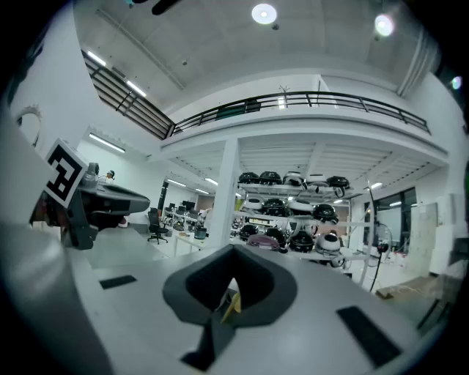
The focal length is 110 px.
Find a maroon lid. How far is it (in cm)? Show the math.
Location: (258, 240)
Endpoints: (248, 238), (279, 244)
Apparent span = √((279 − 248)² + (244 − 238)²) = 32 px
True span ≈ 24.8 cm
Distance = focal length × true span / apparent span = 110 × 24.8 / 32 = 85.2 cm
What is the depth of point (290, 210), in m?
1.349
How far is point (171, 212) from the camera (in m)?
5.509
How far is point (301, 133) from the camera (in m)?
1.372
